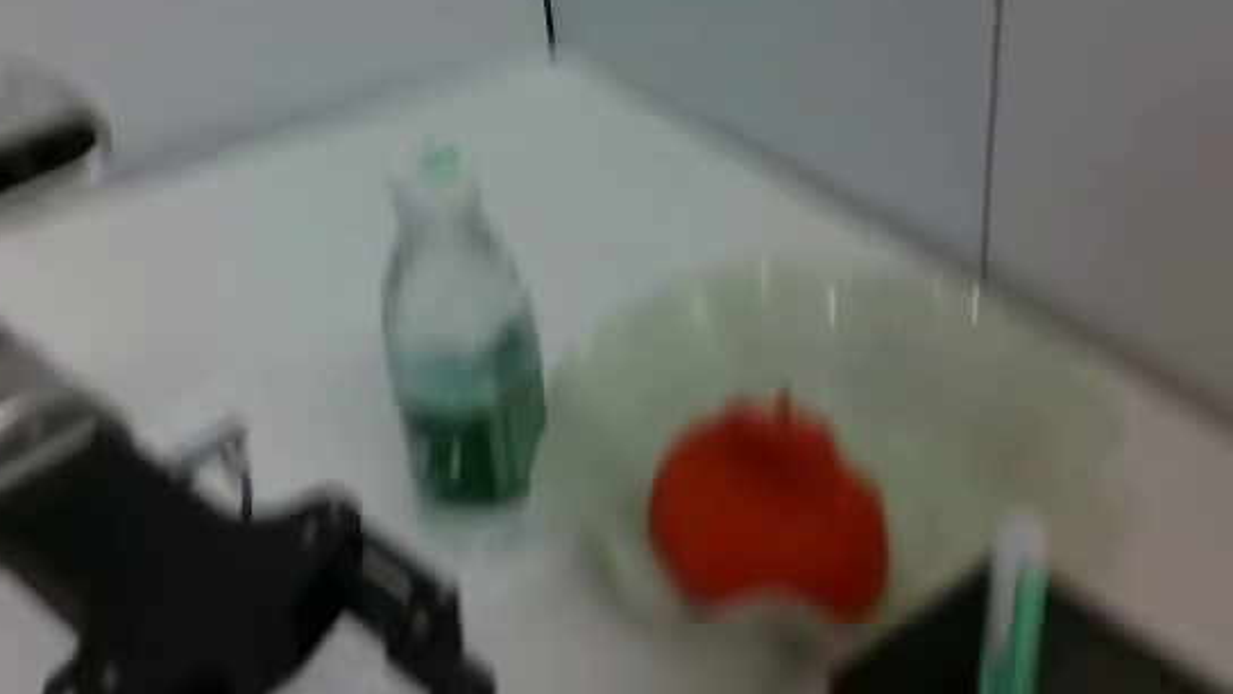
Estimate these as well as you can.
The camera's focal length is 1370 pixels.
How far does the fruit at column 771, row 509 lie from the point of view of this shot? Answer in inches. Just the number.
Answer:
19.5
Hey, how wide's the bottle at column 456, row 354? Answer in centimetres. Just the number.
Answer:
5.8
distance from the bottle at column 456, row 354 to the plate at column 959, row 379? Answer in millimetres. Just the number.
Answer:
220
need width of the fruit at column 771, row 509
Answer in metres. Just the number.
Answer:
0.084
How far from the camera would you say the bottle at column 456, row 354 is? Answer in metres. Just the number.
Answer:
0.508
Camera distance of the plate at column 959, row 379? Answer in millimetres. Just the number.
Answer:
578
